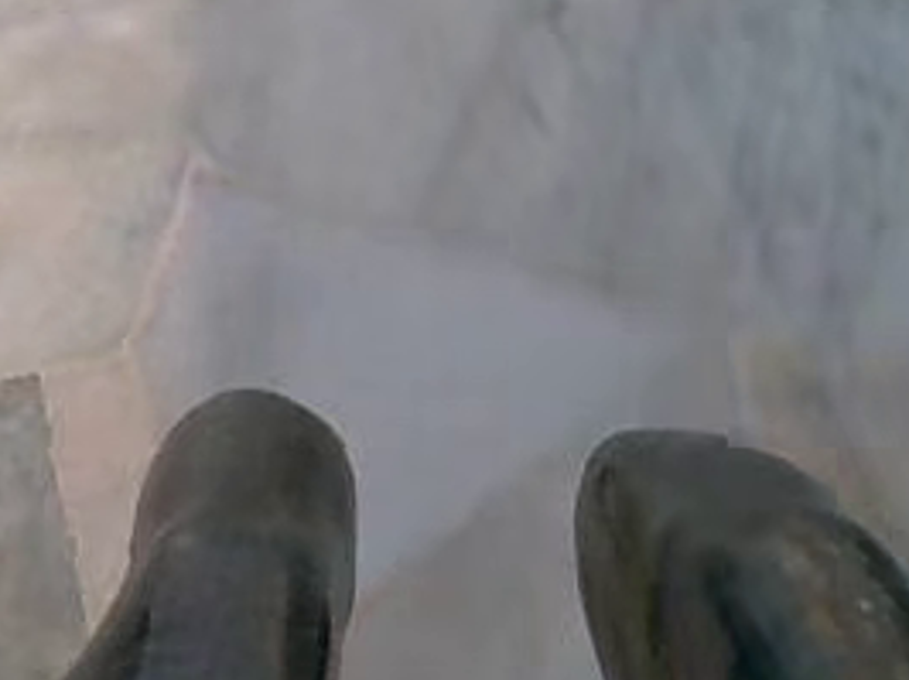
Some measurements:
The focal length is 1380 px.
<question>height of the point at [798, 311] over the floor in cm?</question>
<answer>Approximately 0.0 centimeters</answer>
